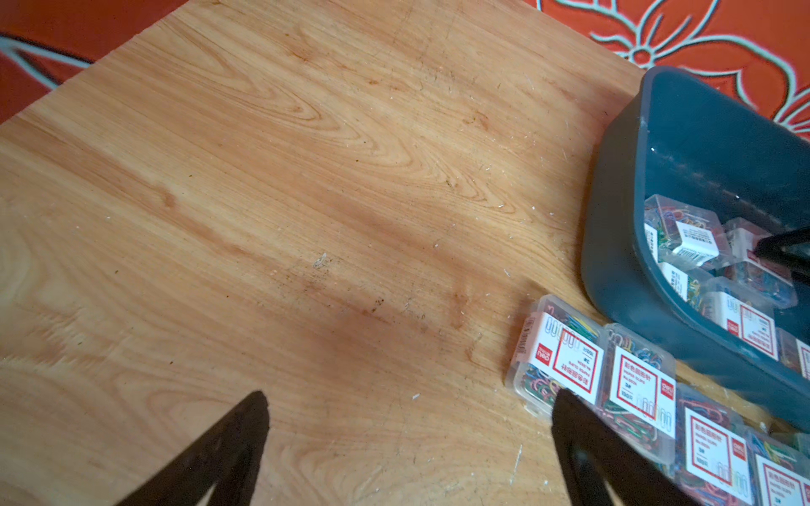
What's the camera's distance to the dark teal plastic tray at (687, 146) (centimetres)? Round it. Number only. 30
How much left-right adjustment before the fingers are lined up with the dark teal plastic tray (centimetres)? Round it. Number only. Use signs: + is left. -30
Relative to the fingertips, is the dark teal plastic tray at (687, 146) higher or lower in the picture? higher
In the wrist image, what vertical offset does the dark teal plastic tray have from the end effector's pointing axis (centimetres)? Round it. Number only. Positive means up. +4
